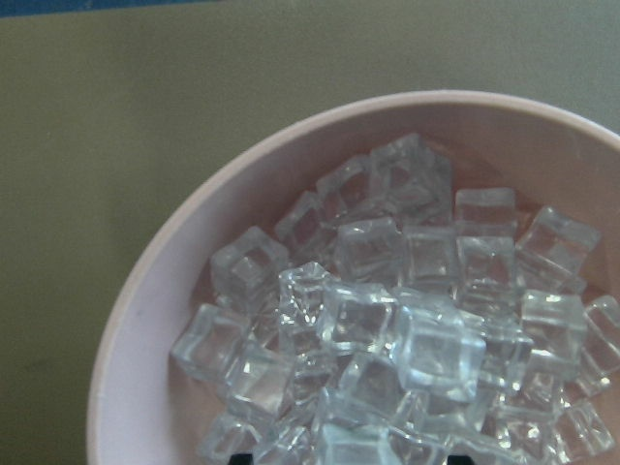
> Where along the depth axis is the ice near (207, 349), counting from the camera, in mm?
approximately 171mm
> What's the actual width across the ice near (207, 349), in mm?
approximately 22mm
